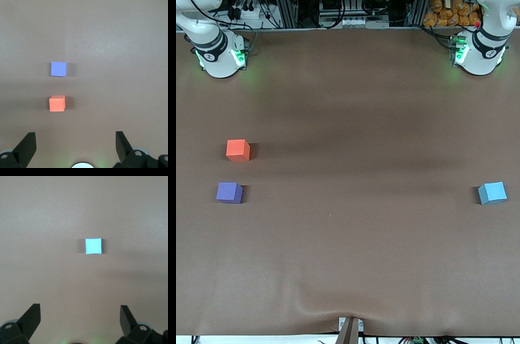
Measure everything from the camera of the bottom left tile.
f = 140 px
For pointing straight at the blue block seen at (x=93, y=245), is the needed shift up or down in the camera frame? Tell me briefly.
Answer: Shift up, then it points at the blue block seen at (x=93, y=245).
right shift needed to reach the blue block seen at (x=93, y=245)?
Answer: Yep
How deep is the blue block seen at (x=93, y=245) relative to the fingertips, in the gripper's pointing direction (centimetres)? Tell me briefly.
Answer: Still 37.4 cm.
